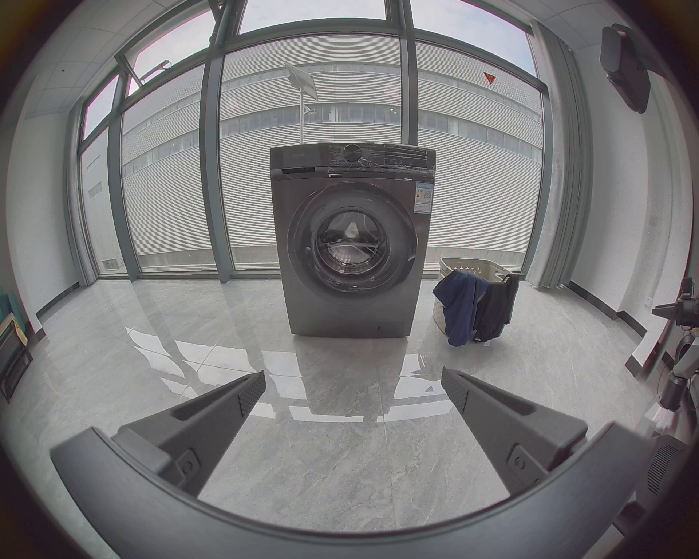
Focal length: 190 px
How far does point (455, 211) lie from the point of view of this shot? approx. 54.2 in
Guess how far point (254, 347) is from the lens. approx. 32.7 in
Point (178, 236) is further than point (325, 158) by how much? approx. 32.9 in
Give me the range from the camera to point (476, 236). approx. 57.7 in
